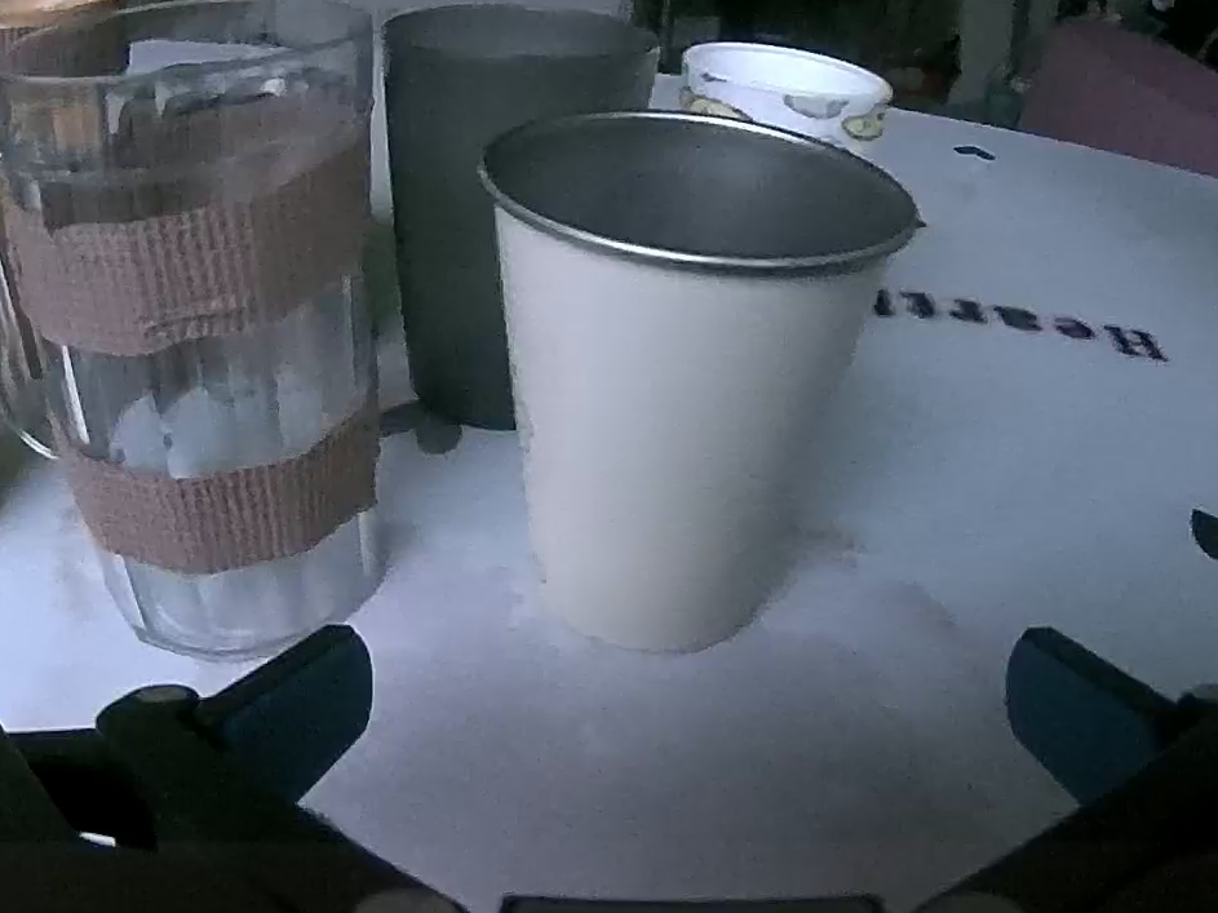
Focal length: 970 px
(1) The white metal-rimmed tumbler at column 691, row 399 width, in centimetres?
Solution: 6.4 cm.
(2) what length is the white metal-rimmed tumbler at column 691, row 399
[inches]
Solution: 4.3 in.
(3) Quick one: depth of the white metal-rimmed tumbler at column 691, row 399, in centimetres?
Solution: 16.1 cm.
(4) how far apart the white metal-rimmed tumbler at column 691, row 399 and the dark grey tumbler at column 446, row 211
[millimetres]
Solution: 103 mm.
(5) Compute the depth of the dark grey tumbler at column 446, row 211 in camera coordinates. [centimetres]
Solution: 23.0 cm.
